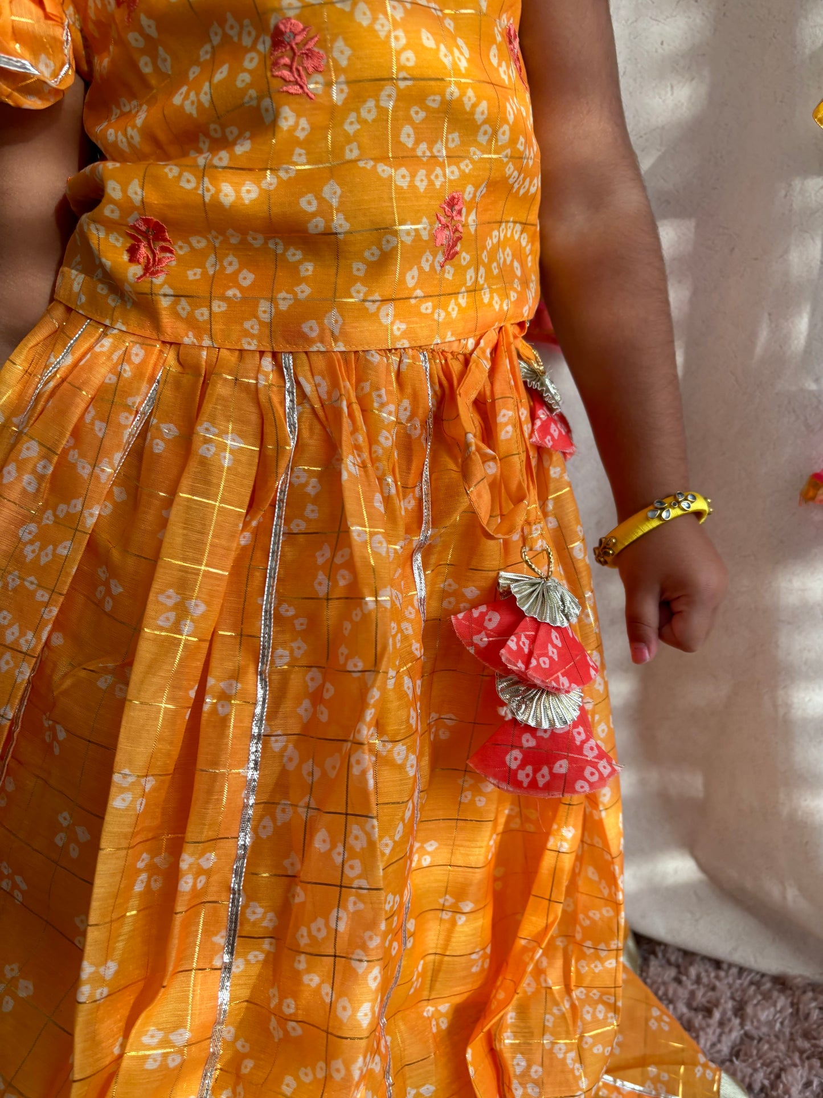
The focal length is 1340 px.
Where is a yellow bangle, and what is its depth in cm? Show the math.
Location: (650, 523)
Opposite edges: (595, 552), (703, 496)
Size in pixels = sqrt((703 - 595)^2 + (552 - 496)^2) = 122 px
Real size ≈ 5.0 cm
Depth = focal length * real size / size in pixels = 1340 * 5.0 / 122 = 54.9 cm
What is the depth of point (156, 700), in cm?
48.0
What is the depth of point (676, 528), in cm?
55.0
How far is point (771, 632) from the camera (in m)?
0.658
